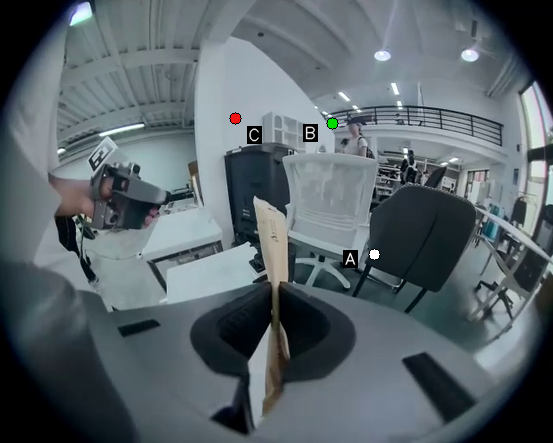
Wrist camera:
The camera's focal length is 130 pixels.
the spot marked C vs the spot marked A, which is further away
spot marked C
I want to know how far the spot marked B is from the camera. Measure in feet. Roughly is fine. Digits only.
15
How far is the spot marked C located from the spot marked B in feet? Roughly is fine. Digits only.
15
